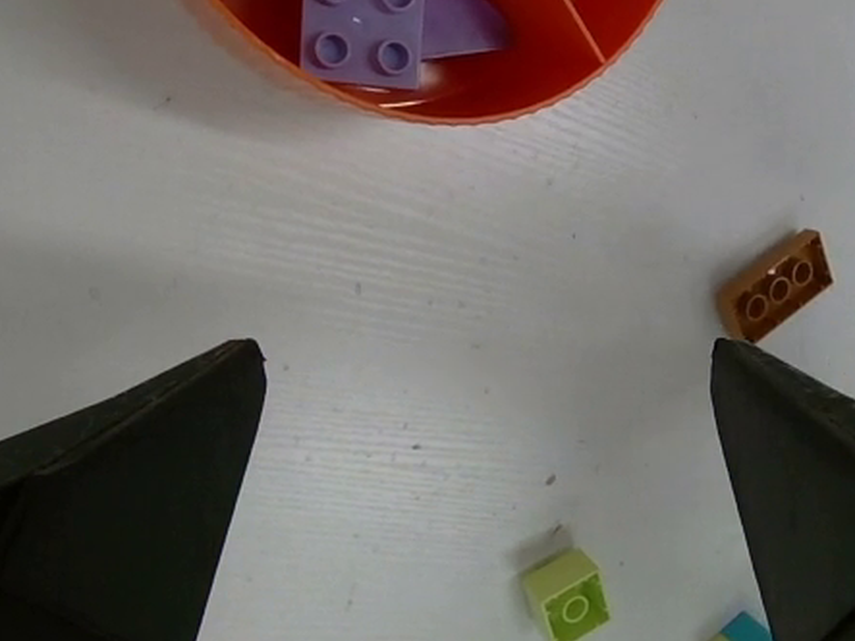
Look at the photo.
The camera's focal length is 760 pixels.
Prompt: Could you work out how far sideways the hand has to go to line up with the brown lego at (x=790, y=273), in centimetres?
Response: 14.4 centimeters to the right

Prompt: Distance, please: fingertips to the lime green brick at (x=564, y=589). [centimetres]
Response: 22.6 centimeters

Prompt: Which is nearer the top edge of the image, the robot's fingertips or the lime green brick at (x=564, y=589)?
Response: the robot's fingertips

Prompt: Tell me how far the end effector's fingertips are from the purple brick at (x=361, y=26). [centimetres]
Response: 9.8 centimeters

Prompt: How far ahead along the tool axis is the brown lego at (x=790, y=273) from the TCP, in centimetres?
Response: 15.2 centimeters

